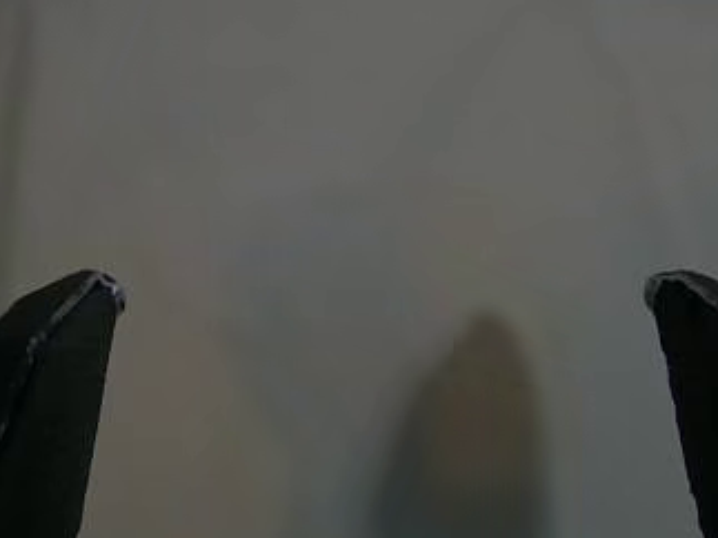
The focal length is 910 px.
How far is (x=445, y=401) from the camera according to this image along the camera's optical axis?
0.14m

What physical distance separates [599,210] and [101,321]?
0.276 ft

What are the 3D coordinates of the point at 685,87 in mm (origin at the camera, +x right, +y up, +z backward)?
(59, 33, -164)

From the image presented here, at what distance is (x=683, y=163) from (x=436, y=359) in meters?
0.06

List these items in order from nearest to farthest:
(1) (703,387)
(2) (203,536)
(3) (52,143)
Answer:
(1) (703,387), (2) (203,536), (3) (52,143)

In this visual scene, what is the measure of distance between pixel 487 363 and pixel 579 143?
1.72 inches

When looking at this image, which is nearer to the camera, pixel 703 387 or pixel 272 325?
pixel 703 387

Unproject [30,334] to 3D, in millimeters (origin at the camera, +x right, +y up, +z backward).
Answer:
(-32, -6, -88)

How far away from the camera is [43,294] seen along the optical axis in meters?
0.10

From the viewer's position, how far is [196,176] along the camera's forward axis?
0.488 feet

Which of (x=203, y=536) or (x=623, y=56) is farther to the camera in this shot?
(x=623, y=56)

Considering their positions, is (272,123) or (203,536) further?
(272,123)

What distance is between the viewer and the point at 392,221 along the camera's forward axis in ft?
0.49

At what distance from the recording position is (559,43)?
0.548 ft

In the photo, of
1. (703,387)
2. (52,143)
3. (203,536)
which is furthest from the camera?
(52,143)

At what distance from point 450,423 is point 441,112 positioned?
0.178 feet

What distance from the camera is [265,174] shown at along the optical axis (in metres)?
0.15

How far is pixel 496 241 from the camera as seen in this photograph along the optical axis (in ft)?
0.49

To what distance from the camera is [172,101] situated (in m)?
0.15

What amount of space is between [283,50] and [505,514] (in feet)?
0.28

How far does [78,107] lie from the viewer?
6.10 inches

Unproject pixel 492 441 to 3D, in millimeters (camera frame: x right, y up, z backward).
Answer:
(19, -25, -135)
